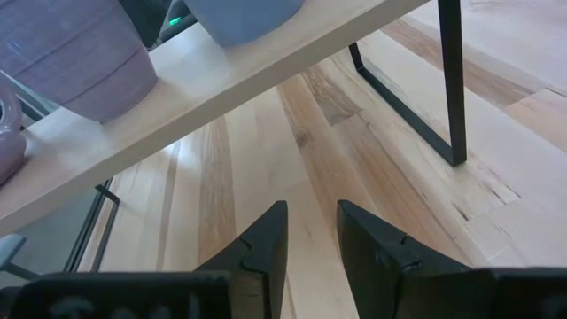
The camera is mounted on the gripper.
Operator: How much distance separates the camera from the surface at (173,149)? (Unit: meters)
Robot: 0.463
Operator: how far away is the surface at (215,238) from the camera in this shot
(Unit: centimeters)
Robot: 29.2
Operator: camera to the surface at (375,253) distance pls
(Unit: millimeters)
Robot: 70
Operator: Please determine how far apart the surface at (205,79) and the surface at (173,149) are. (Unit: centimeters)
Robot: 31.1
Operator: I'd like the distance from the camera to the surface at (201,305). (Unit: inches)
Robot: 1.4
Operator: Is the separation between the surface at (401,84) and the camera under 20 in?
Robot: Yes
